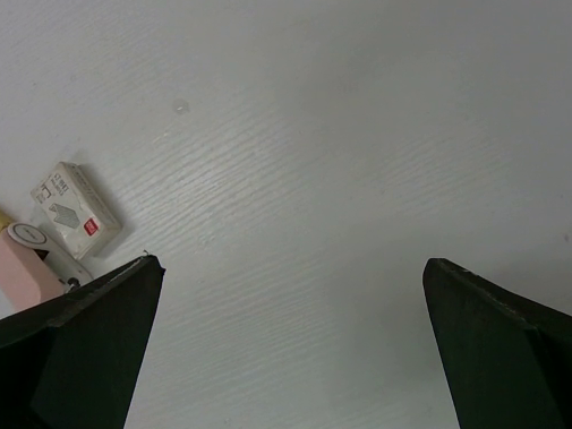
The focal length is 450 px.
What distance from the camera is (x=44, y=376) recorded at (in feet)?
0.274

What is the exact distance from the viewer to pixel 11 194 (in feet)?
0.975

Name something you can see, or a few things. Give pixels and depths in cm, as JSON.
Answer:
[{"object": "white labelled eraser", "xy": [75, 211], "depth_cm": 26.8}]

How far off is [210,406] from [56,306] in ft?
0.613

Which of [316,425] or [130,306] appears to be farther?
[316,425]

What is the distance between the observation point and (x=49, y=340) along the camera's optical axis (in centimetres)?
8.5

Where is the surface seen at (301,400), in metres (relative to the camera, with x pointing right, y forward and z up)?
(0.009, 0.250, -0.103)

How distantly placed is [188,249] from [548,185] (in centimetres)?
19.8

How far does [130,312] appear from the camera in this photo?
12.5cm

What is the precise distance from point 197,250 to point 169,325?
4.9 centimetres

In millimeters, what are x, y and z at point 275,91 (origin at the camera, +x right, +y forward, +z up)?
(-6, 254, 71)

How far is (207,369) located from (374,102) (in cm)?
18.0

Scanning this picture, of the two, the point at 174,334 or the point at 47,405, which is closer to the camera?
the point at 47,405

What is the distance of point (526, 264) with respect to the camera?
0.729 ft

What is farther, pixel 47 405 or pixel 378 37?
pixel 378 37

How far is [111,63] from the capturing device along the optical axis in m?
0.280

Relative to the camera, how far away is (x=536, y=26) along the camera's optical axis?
0.727 feet

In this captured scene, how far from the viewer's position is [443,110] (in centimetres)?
23.2
